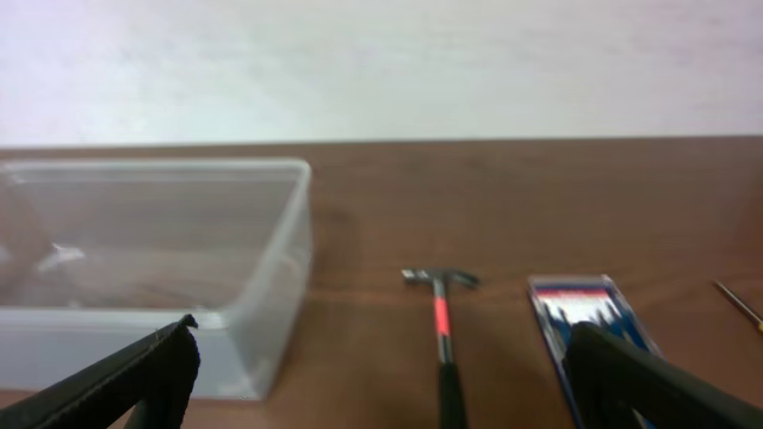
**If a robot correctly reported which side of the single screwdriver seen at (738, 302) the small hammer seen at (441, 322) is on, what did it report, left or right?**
Left.

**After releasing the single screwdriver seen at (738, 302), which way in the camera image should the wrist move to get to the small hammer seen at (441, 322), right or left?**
Left.

